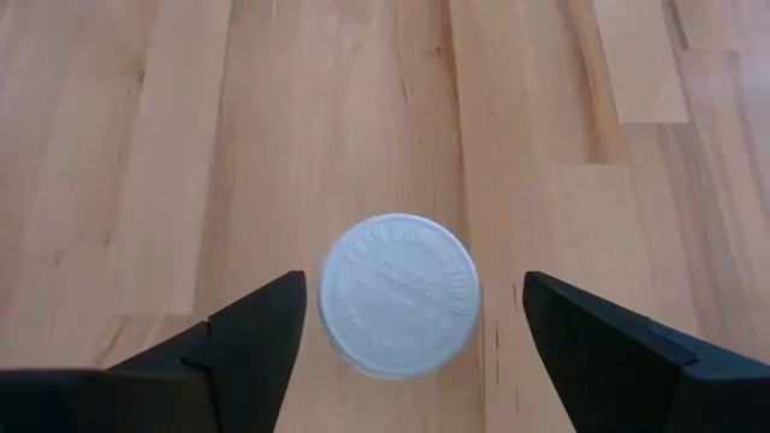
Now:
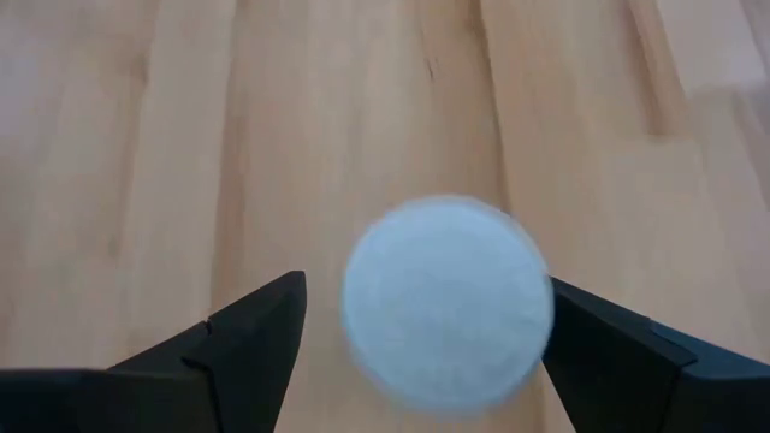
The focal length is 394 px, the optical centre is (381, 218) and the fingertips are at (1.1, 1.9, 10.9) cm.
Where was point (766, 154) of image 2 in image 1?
[682, 181]
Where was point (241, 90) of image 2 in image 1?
[232, 99]
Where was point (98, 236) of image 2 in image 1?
[92, 227]
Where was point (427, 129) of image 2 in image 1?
[398, 140]
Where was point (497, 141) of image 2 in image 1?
[459, 155]
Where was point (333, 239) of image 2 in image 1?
[312, 238]
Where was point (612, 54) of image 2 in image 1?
[563, 86]
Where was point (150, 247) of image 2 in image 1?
[141, 242]
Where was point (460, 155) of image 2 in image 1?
[426, 165]
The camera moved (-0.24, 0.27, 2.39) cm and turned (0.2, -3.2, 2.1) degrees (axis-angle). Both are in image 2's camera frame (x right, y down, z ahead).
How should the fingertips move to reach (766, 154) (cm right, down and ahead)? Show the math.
In image 1: (682, 181)
Lens distortion: small
Without the rotation = (682, 181) rotated by (-0.2, 3.2, -2.1) degrees = (717, 169)
Parallax in x = 717 - 766 = -49 px
Pixels from centre = 717 - 381 = 336 px
Depth = (focal length * move right - pixels from centre * move ahead) / parallax = (394 * (-0.24) - 336 * 2.39) / (-49) = (-94.56 - 803.04) / (-49) = -897.6 / (-49) = 18.3 cm
Right of the camera ~ 18.1 cm
Down from the camera ~ -3.0 cm
From the fingertips = (right, down, depth) - fingertips = (18.1, -3.0, 18.3) - (1.1, 1.9, 10.9) = (17.0, -4.9, 7.4) cm
Between the fingers? no
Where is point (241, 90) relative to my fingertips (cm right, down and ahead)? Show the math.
In image 1: (232, 99)
Lens distortion: small
Without the rotation = (232, 99) rotated by (-0.2, 3.2, -2.1) degrees = (253, 108)
Parallax in y = 108 - 90 = 18 px
Pixels from centre = 108 - 218 = -110 px
Depth = (focal length * move down - pixels from centre * move ahead) / parallax = (394 * 0.27 - (-110) * 2.39) / 18 = (106.38 - (-262.9)) / 18 = 369.28 / 18 = 20.5 cm
Right of the camera = (x - centre x) * depth / focal length = (241 - 381) * 20.5 / 394 = -7.3 cm
Down from the camera = (y - centre y) * depth / focal length = (90 - 218) * 20.5 / 394 = -6.7 cm
From the fingertips = (right, down, depth) - fingertips = (-7.3, -6.7, 20.5) - (1.1, 1.9, 10.9) = (-8.4, -8.6, 9.6) cm
Between the fingers? no
